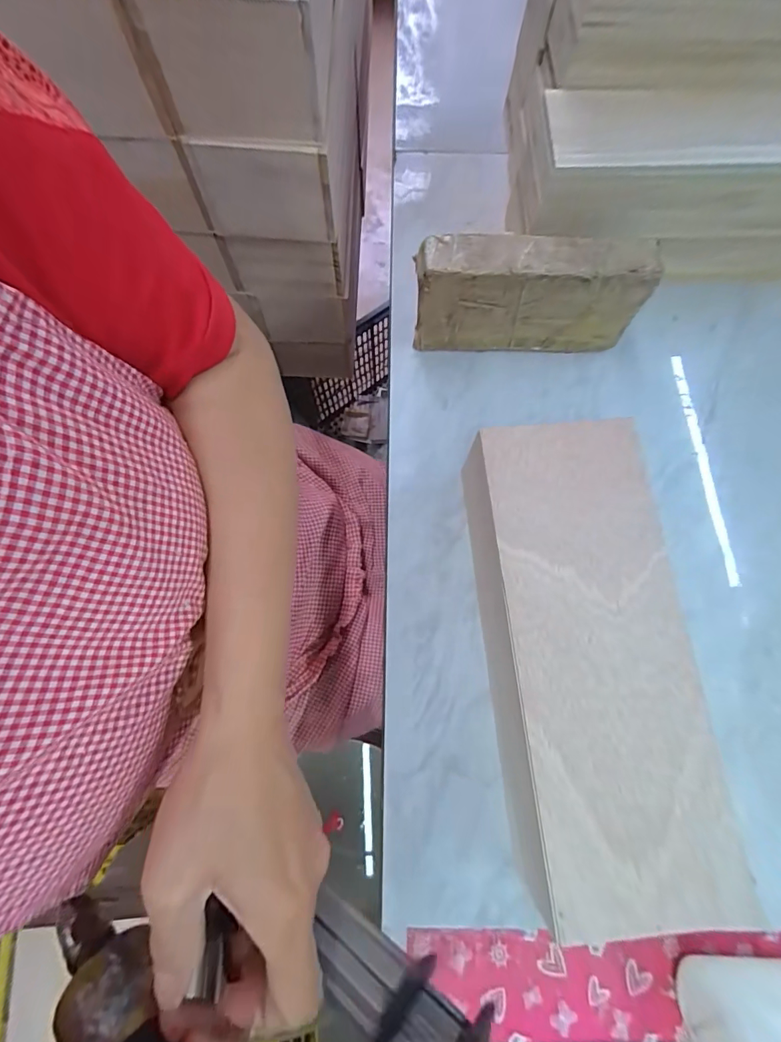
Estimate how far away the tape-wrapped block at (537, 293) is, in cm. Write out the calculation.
Edge pixels: (416, 283), (657, 287)
Real size ≈ 23.3 cm
Apparent size = sqrt((657 - 416)^2 + (287 - 283)^2) = 241 px
Focal length ≈ 430 px
Depth = focal length * real size / apparent size = 430 * 23.3 / 241 = 41.6 cm
